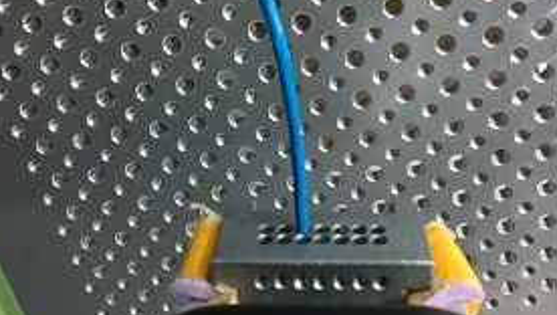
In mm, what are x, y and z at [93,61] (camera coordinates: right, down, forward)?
(-86, -45, 289)

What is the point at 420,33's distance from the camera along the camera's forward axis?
0.260 meters

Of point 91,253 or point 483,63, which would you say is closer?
point 483,63

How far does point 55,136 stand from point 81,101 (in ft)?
0.083

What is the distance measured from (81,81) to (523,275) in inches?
9.60

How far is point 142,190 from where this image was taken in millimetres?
319

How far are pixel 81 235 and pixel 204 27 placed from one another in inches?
5.56

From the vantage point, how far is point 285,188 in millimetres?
307

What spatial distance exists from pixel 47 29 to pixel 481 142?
207 mm

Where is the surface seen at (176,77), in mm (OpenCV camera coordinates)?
(-47, -37, 285)

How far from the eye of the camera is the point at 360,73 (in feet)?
0.892

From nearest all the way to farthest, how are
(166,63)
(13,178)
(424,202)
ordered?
(166,63) < (424,202) < (13,178)

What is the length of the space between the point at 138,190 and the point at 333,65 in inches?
4.84

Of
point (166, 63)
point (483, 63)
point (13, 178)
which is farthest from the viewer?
point (13, 178)

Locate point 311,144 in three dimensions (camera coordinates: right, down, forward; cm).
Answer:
(1.6, -0.6, 29.3)

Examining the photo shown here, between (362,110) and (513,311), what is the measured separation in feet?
0.481

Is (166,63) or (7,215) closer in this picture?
(166,63)

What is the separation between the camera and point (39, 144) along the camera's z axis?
31.5 centimetres

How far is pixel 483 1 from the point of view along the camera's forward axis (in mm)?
249

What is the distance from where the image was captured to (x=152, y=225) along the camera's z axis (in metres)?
0.329

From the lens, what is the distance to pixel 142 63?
0.932 ft

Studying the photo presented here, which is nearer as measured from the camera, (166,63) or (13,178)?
(166,63)

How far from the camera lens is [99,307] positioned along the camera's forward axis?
0.363 m
